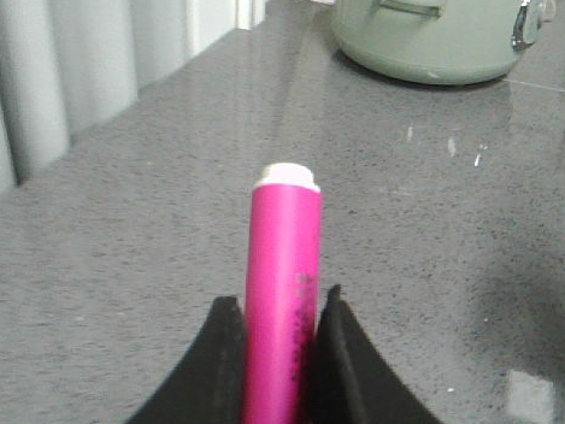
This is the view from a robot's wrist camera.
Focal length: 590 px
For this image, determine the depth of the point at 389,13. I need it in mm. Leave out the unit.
647
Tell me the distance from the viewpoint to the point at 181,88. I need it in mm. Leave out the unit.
672
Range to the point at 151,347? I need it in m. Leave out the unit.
0.382
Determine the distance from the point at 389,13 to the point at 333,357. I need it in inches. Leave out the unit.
24.2
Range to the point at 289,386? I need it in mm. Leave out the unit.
113
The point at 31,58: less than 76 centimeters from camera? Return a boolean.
true
